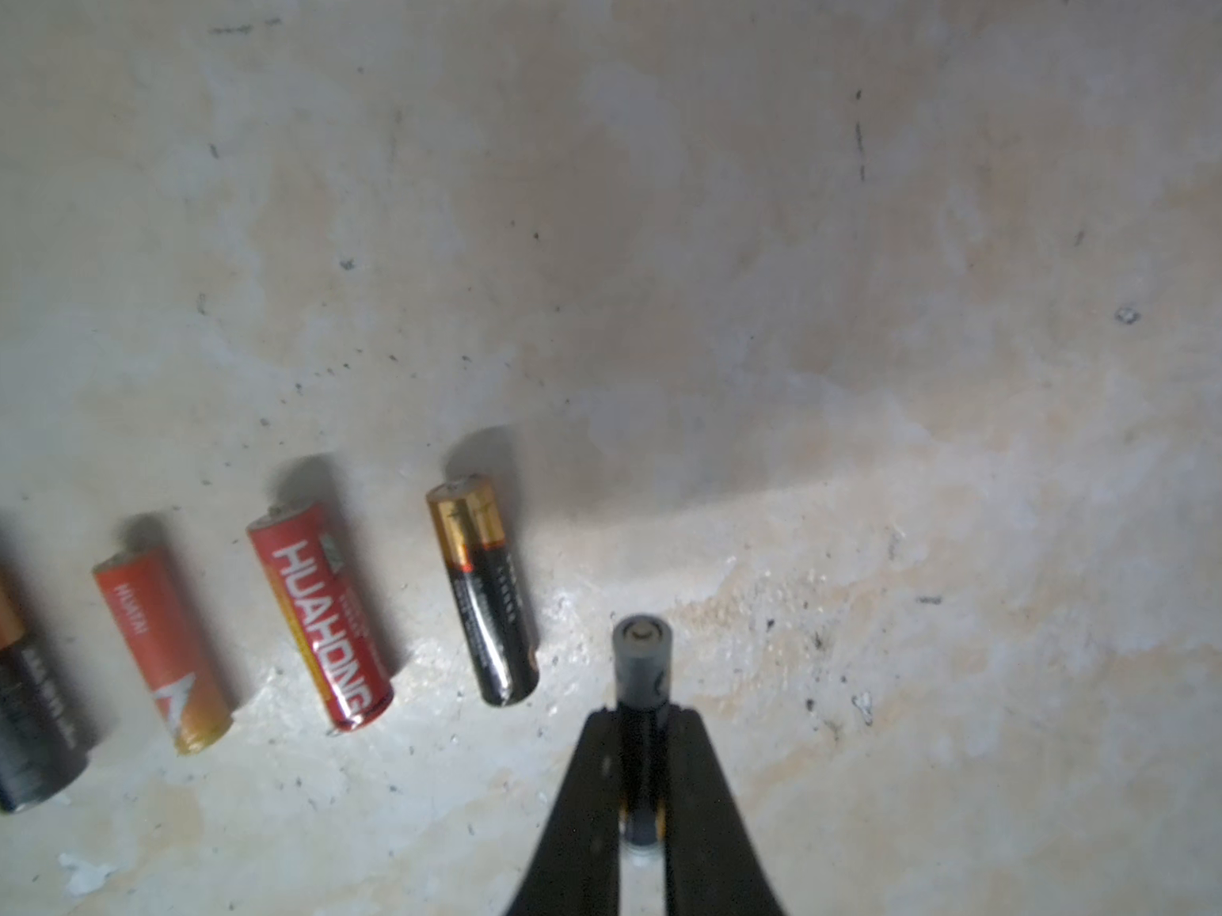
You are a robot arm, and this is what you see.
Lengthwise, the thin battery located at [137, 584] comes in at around 4.3 centimetres.
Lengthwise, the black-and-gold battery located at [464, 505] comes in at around 4.9 centimetres.
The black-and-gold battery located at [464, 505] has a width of 1.3 centimetres.
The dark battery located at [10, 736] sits 10.7 centimetres from the camera.
